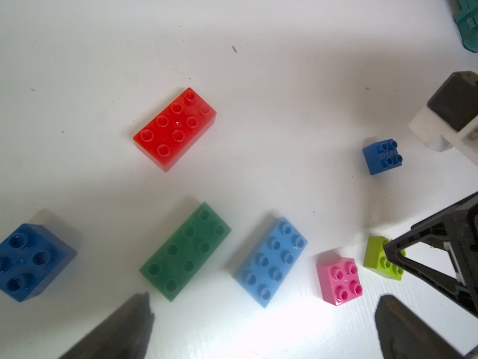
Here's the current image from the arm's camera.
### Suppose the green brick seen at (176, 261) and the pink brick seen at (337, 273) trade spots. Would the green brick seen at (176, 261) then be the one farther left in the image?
no

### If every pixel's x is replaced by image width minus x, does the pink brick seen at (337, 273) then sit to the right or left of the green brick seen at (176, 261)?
left

